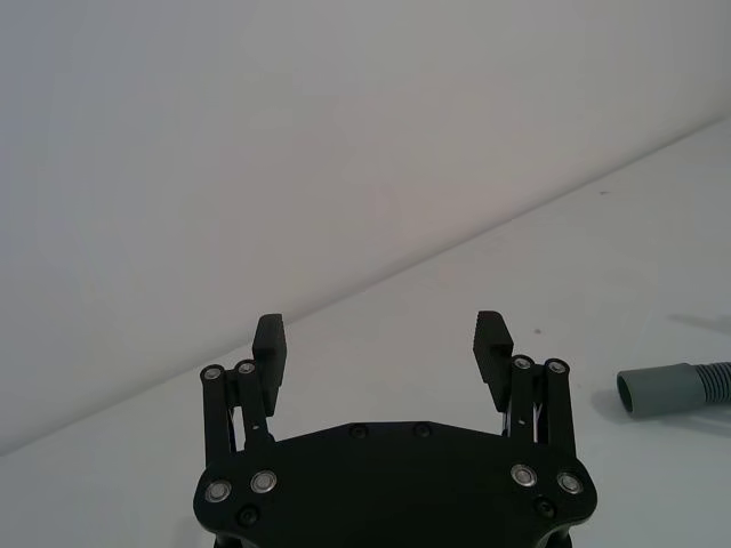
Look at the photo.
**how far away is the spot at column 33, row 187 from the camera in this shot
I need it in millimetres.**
303 millimetres.

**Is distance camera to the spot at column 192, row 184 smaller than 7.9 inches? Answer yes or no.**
No.

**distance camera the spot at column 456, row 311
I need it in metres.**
0.39 metres.

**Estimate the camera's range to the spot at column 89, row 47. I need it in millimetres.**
286 millimetres.

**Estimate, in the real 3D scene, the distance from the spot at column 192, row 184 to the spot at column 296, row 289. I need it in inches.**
5 inches.

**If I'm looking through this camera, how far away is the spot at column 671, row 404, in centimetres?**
27 centimetres.

